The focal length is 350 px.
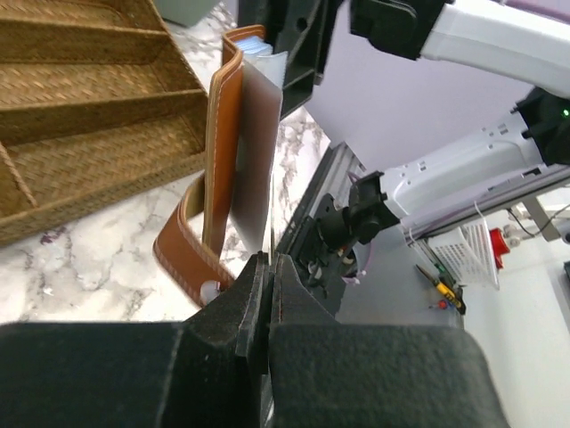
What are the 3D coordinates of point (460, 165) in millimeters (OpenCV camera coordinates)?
(223, -68, 448)

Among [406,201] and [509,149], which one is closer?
[509,149]

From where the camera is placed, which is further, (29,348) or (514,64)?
(514,64)

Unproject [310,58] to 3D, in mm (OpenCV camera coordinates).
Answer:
(17, -123, 267)

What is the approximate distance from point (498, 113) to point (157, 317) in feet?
2.326

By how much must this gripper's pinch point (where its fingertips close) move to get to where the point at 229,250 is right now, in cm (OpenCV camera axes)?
(-7.0, 2.3, 30.9)

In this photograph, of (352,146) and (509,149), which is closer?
(509,149)

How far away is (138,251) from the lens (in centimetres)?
36.6

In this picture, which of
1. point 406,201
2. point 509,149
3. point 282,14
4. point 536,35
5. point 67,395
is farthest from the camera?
point 406,201

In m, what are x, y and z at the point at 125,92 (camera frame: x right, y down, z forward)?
(-0.202, -0.156, 0.430)

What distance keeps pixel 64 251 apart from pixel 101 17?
32.2cm

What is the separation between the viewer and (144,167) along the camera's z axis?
1.343 ft

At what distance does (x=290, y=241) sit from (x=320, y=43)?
339 mm

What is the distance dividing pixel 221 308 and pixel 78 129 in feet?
1.157

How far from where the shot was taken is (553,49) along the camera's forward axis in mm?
327

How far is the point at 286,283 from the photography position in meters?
0.106

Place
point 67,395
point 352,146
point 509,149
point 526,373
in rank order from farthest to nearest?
point 526,373 → point 352,146 → point 509,149 → point 67,395

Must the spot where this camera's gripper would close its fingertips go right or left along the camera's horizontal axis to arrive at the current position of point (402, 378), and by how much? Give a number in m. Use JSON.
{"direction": "right", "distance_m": 0.017}

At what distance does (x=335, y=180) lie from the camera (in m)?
0.741

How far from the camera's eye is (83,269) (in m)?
0.319

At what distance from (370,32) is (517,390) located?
2.594m

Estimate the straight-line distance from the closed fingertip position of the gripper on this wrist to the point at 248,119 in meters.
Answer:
0.064

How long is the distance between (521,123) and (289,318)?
45.6 centimetres

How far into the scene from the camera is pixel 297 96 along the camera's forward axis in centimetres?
28.1

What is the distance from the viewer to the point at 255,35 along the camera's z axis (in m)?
0.232

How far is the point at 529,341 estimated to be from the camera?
89.84 inches

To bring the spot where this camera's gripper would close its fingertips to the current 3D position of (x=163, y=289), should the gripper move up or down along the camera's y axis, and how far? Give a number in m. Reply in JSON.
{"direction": "down", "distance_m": 0.056}
